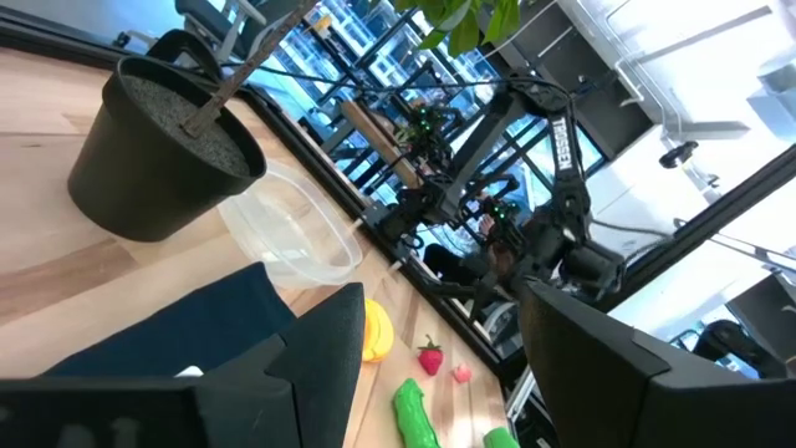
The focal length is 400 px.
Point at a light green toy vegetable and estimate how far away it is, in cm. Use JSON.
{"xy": [413, 422], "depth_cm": 40.0}
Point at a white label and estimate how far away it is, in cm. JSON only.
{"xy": [560, 125], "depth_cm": 67.4}
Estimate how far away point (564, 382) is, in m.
0.08
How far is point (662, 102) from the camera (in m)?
4.11
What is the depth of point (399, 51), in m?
3.83
